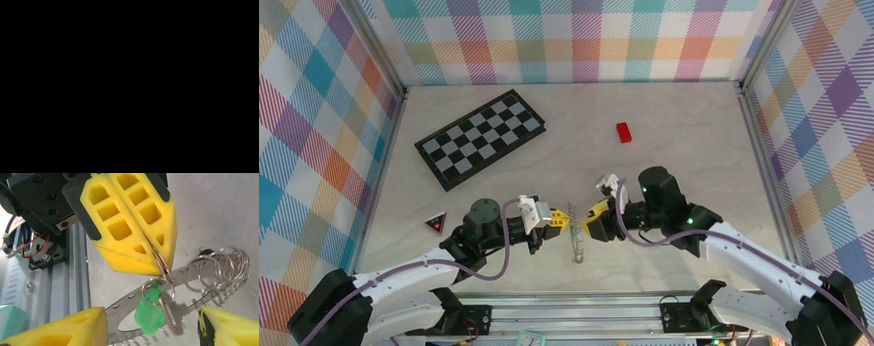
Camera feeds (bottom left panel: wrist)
(1) i need the depth for the green-headed key at pixel column 150, row 311
Use centimetres. Return JSON.
Solution: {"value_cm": 12.8}
(2) Sighting down the gripper, is the green-headed key at pixel column 150, row 311 within 1.3 cm of that line? Return JSON.
Solution: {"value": false}
